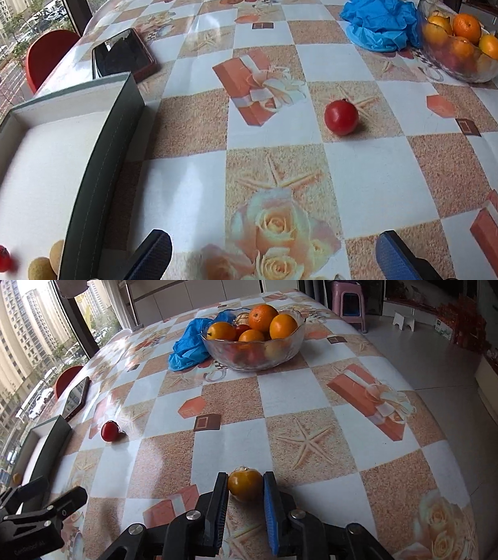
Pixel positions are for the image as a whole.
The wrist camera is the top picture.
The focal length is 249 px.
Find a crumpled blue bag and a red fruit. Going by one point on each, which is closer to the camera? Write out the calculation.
Crumpled blue bag: pixel (378, 20), depth ≈ 22.5 cm
Red fruit: pixel (340, 117), depth ≈ 15.2 cm
Depths: 15.2 < 22.5
Closer: red fruit
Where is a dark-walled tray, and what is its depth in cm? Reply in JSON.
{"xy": [110, 143], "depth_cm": 14.0}
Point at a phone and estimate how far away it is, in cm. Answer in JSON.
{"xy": [124, 54], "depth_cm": 24.2}
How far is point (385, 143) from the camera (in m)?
0.160
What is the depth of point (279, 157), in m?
0.156
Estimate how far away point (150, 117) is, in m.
0.185
